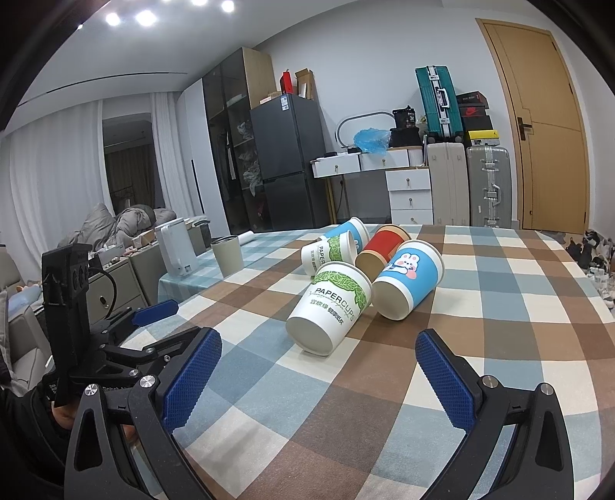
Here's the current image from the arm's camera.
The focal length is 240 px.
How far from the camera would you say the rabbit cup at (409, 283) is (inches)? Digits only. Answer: 9.2
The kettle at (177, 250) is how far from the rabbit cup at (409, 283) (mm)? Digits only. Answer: 867
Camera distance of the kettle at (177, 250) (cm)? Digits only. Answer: 80.6
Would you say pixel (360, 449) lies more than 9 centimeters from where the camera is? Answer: yep
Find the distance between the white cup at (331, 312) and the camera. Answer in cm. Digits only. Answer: 21.1
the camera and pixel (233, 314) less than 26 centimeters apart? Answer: nope
